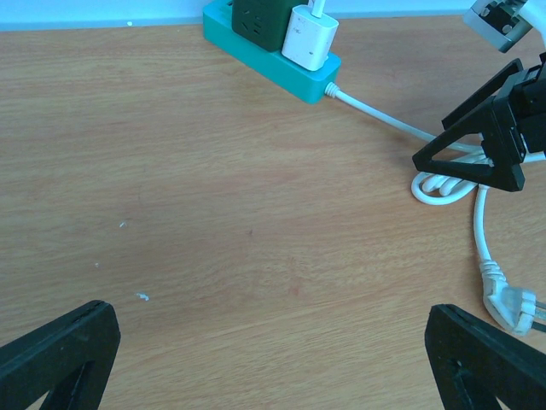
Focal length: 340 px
### Does shifting the gripper rightward move it toward the dark green cube plug at x=260, y=20? Yes or no?
No.

### Express, in the camera's frame, the shift needed to bring the white plug at x=310, y=33 to the location of the dark green cube plug at x=260, y=20: left/right, up/down, forward/back.
Left by 4.5 cm / up by 1.6 cm / forward by 0.9 cm.

### To open up space between the gripper and the turquoise socket strip at x=305, y=84, which way should the gripper move sideways?
Left.

